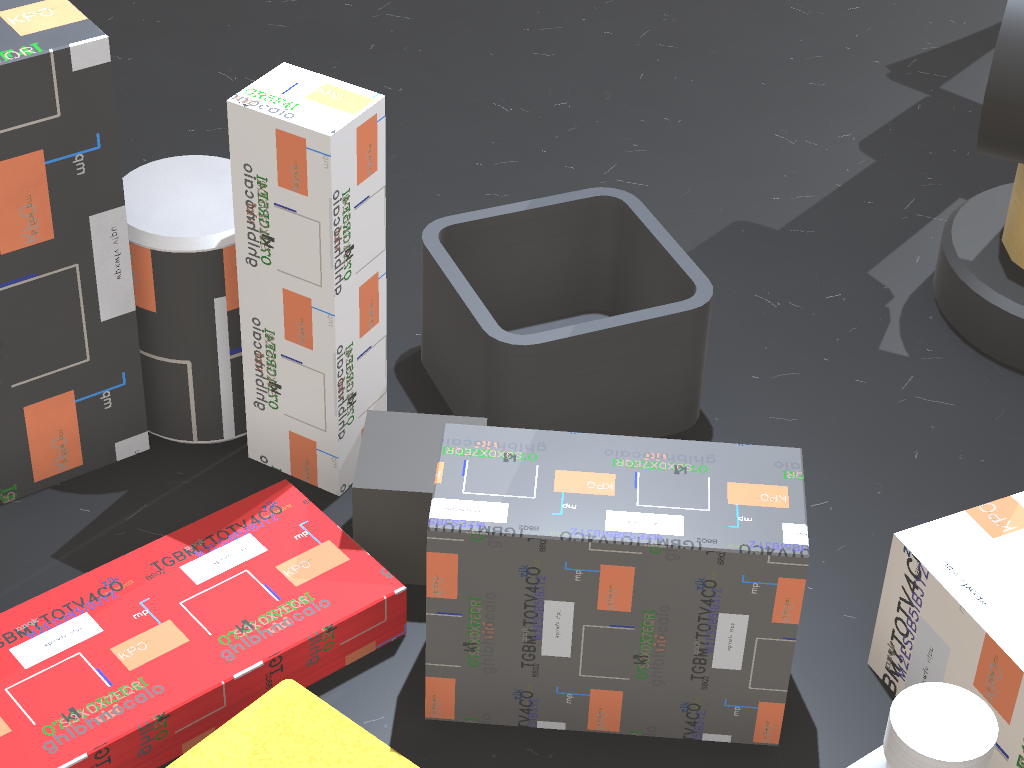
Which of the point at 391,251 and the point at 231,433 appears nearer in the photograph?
the point at 231,433

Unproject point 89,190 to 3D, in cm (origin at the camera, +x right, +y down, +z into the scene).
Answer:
(-16.8, -7.7, 78.8)

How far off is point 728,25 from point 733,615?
60.0 cm

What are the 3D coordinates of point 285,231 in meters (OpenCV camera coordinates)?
(-0.090, -0.061, 0.789)

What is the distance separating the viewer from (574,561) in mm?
701

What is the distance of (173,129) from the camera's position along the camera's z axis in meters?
1.102

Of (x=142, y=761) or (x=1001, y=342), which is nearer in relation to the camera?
(x=142, y=761)

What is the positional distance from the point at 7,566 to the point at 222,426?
114 millimetres

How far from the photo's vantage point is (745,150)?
1.105 m

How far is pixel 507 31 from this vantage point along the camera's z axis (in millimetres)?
1209

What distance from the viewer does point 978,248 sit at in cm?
96.8

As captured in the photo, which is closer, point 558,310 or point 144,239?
point 144,239

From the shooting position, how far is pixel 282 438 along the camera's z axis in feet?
2.813

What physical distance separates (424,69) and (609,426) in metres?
0.364

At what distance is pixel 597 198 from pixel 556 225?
23mm

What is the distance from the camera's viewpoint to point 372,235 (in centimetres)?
80.4

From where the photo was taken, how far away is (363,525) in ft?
2.619

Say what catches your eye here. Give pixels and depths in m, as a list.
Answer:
- box (310, 268): 0.792 m
